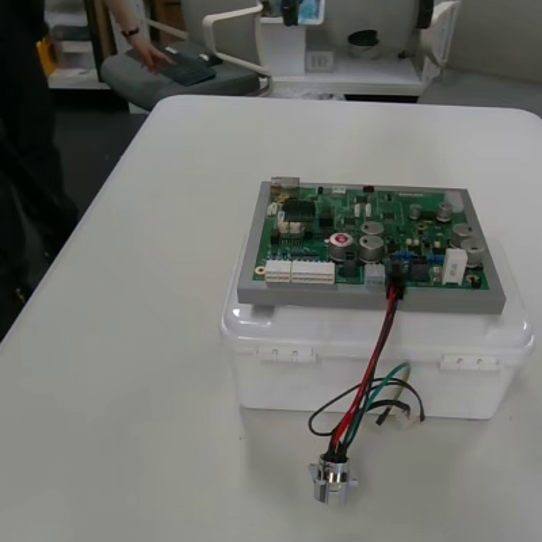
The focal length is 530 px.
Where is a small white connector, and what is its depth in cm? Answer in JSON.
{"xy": [298, 273], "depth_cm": 39.5}
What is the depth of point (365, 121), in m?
1.014
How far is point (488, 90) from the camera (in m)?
1.903
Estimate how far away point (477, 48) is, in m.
1.815
